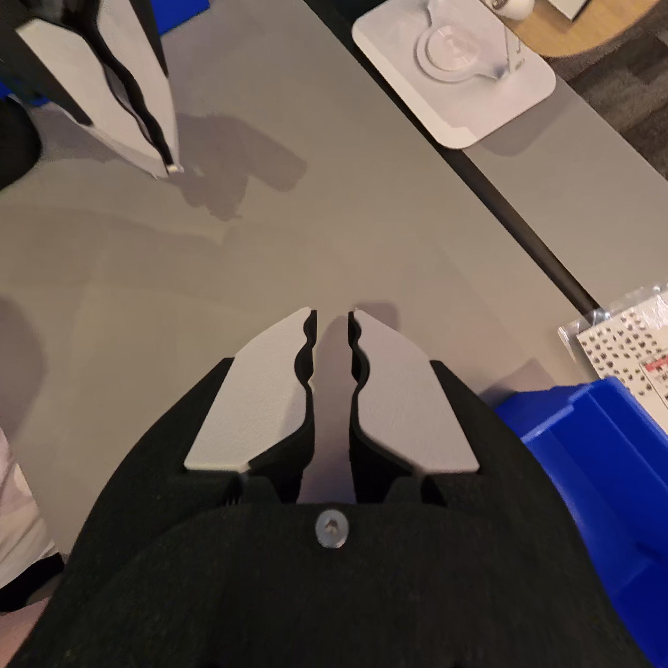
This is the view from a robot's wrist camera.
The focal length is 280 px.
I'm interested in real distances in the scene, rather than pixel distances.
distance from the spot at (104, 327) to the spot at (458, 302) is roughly 39.4 cm
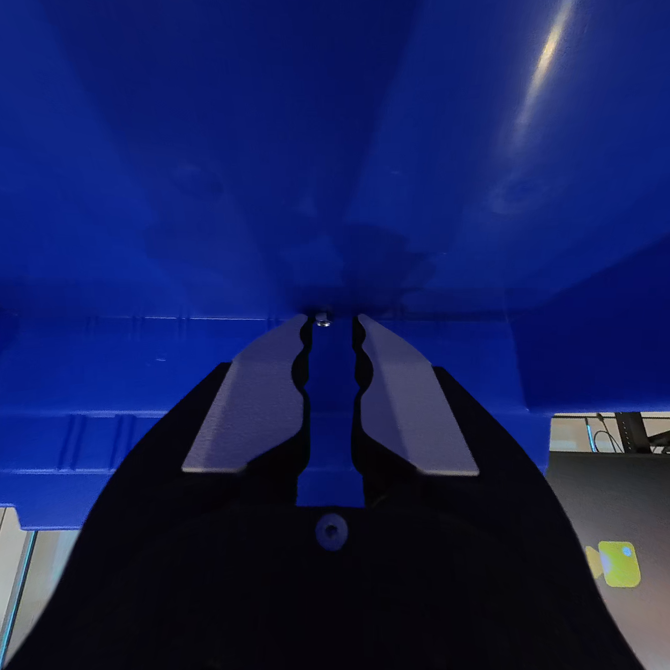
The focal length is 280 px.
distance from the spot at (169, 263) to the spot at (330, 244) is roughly 5.7 cm
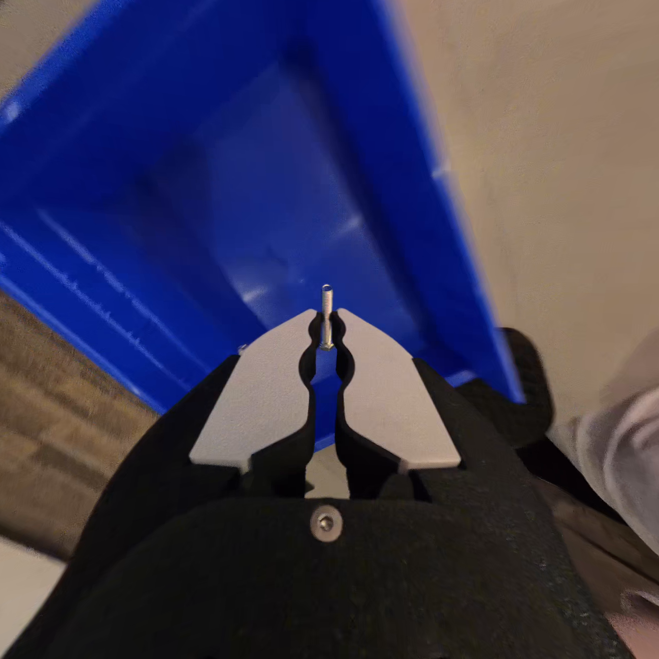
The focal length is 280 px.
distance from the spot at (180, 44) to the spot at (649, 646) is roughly 61.3 cm
